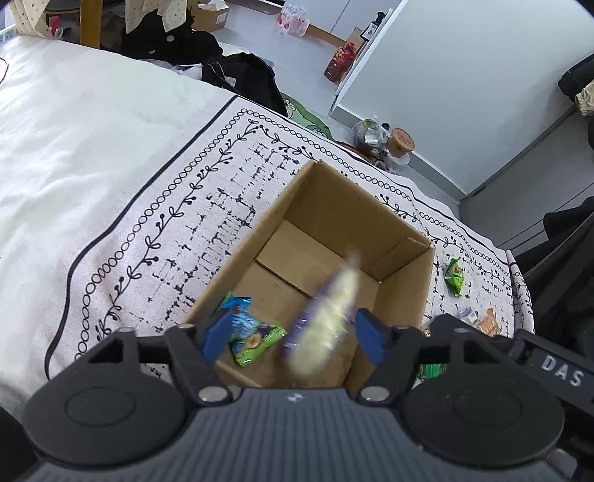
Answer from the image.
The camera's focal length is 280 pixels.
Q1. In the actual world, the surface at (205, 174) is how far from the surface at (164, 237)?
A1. Best guess: 9.8 centimetres.

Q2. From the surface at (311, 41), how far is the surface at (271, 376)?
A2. Around 229.4 centimetres, point to point.

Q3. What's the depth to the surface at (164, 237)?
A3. The surface at (164, 237) sits about 25.5 centimetres away.

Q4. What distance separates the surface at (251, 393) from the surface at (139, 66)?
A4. They're about 52.4 centimetres apart.

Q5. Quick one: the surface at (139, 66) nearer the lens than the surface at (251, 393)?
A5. no

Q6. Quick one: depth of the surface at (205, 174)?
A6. Roughly 31.1 centimetres from the viewpoint.

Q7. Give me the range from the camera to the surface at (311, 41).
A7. Roughly 172.4 centimetres.

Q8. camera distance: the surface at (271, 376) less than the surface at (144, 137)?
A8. yes

